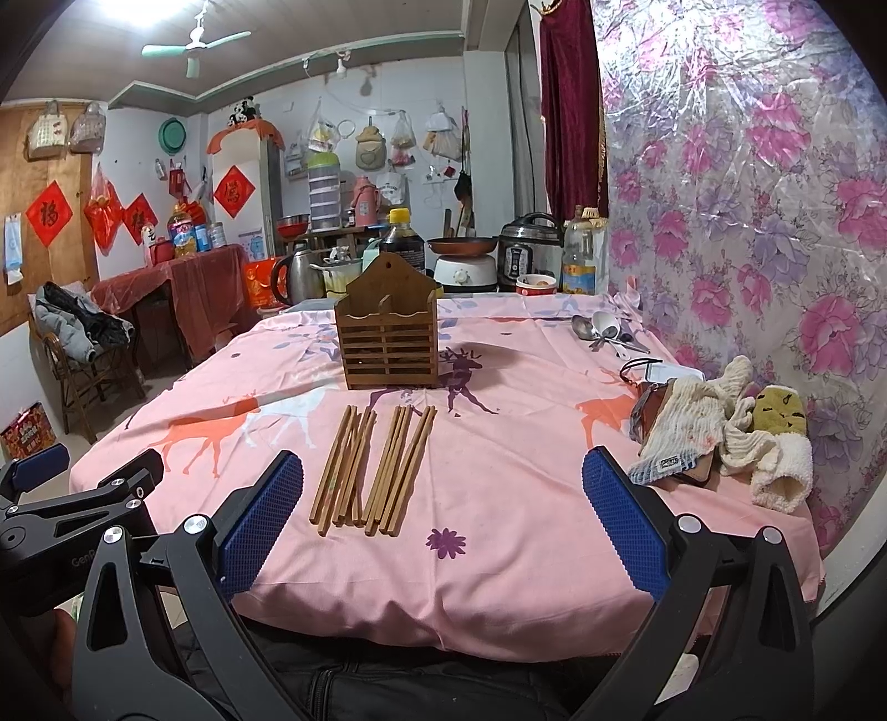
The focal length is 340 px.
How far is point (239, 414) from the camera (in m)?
0.452
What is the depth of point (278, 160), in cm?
231.6
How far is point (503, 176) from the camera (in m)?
2.272
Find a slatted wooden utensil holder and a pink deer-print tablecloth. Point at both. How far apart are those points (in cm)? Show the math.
Slatted wooden utensil holder: pixel (387, 338), depth ≈ 49.8 cm
Pink deer-print tablecloth: pixel (499, 444), depth ≈ 37.8 cm
Gap across the image ≈ 19.3 cm
Depth gap = 49.8 − 37.8 = 12.0 cm
Total distance = √(gap across the image² + depth gap²) = √(19.3² + 12.0²) = 22.7 cm
